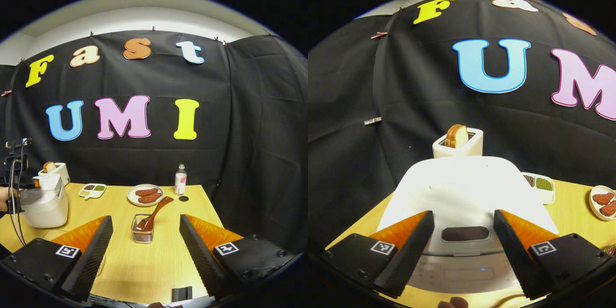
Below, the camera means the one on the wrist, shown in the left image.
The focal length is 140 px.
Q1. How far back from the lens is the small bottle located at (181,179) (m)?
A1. 0.689 meters.

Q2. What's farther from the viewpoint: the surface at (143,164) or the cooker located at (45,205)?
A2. The surface at (143,164).

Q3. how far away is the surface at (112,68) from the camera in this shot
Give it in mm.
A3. 735 millimeters.

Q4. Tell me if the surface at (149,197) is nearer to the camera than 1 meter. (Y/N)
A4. Y.

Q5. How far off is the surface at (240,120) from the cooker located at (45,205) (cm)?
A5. 121.9 centimeters.

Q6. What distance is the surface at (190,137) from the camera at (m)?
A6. 0.895 meters.

